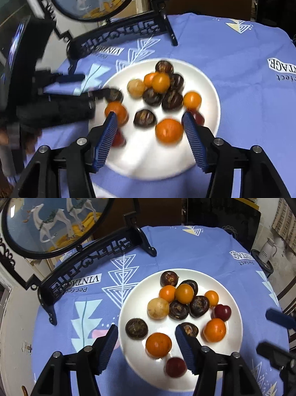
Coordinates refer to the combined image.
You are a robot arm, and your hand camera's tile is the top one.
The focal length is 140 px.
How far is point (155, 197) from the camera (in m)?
0.17
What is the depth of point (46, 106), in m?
0.10
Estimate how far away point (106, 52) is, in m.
0.47
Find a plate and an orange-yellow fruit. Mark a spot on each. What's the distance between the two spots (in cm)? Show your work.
Plate: at (209, 87), depth ~ 25.0 cm
Orange-yellow fruit: at (160, 83), depth ~ 25.9 cm
Offset across the image ~ 9.4 cm
Depth offset = 25.9 - 25.0 = 0.9 cm
Distance = sqrt(offset across the image**2 + depth offset**2) = sqrt(9.4**2 + 0.9**2) = 9.4 cm
